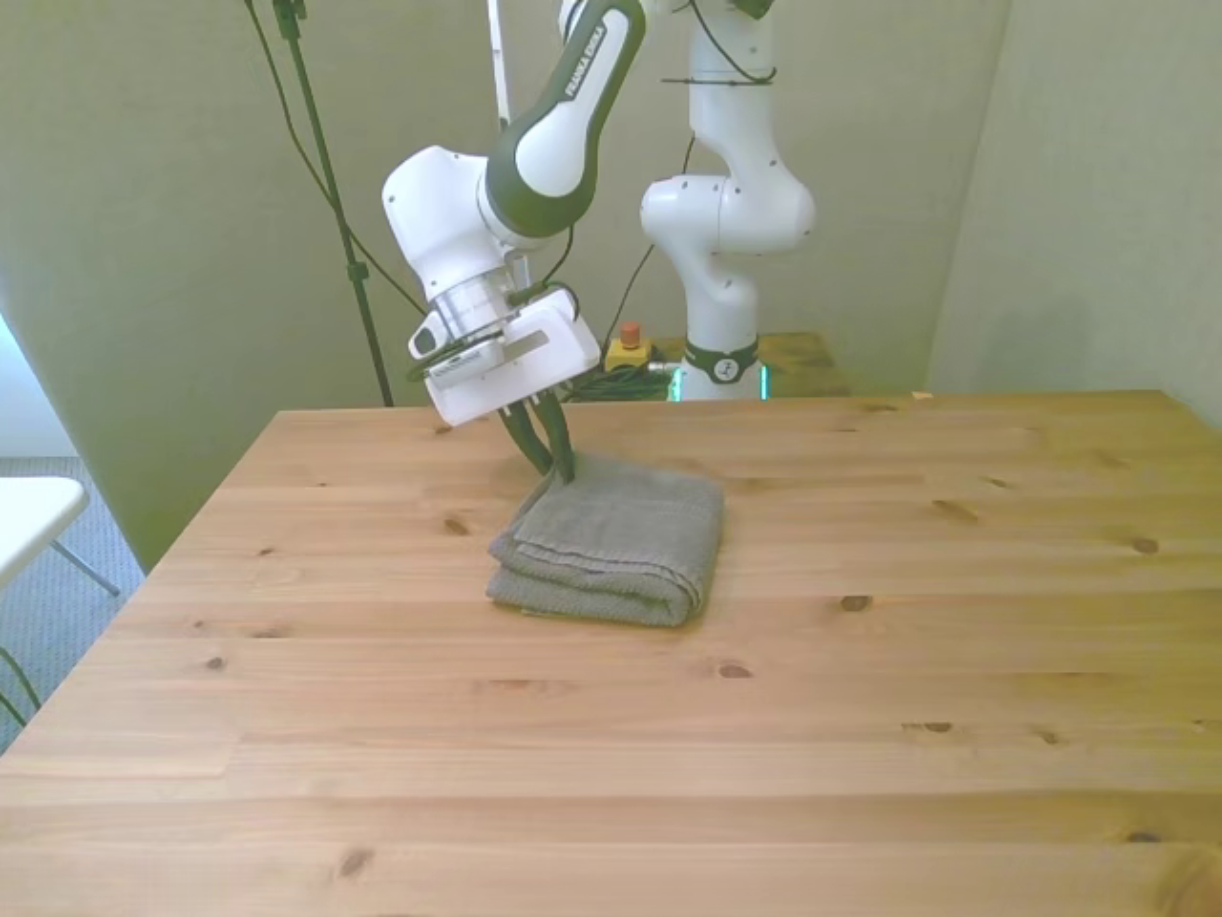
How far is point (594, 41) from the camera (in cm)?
68.1
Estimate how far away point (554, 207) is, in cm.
66.0
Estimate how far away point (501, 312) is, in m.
0.732
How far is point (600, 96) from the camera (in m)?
0.681
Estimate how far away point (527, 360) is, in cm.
74.4
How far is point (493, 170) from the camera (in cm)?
65.5
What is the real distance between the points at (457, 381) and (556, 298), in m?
0.150
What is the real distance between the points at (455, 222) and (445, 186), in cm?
3.5
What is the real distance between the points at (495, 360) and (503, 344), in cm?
2.0
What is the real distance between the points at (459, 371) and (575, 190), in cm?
23.1
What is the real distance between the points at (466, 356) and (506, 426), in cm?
8.4
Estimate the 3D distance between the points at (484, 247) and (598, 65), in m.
0.194
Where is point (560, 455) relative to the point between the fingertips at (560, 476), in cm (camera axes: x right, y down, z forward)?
0.2, -2.2, -2.4
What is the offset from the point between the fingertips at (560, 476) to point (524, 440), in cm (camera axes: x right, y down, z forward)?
-3.7, -3.8, -1.2
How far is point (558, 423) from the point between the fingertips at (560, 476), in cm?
6.3
